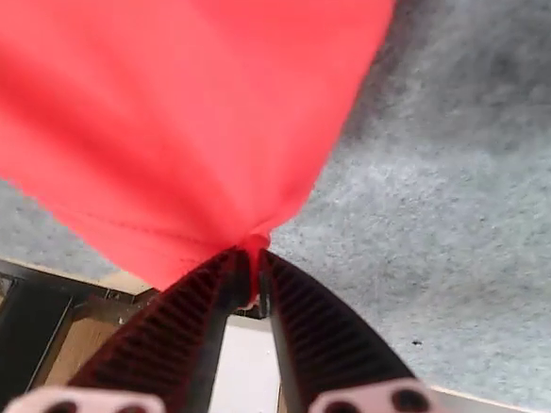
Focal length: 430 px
Query: Report the point-to-point distance between point <72, 313> and point <373, 81>. (Unit: centimetres) Answer in a sentence.
Result: The segment joining point <72, 313> and point <373, 81> has a length of 23.5 cm.
Query: Need depth of point <392, 360> from the camera. (Unit: centimetres) Answer in a sentence.
Result: The z-distance from the camera to point <392, 360> is 8.9 cm.
Query: what depth is point <333, 280> at
(Unit: centimetres) Answer in a sentence.
Result: From the look of it, point <333, 280> is 20.6 cm from the camera.
Query: From the camera's point of view, which is nearer: point <191, 339> or point <322, 174>? Answer in a sentence.
Result: Of point <191, 339> and point <322, 174>, nearest the camera position is point <191, 339>.
Query: What is the distance between point <333, 280> and point <155, 207>, measured point to point? (Unit: centimetres) Answer in a sentence.
Result: Measured point to point, point <333, 280> and point <155, 207> are 9.3 cm apart.
Query: Estimate depth: point <155, 207>. (Unit: centimetres) Answer in a sentence.
Result: From the viewpoint of this photo, point <155, 207> is 16.1 cm away.
Query: Can you estimate how far point <392, 360> is from point <191, 339>? (Unit: centimetres) Answer in a sentence.
Result: Measured point to point, point <191, 339> and point <392, 360> are 4.4 cm apart.
Query: What's the distance from my viewpoint to point <373, 81>? (Unit: centimetres) Answer in a sentence.
Result: The camera is separated from point <373, 81> by 12.4 cm.
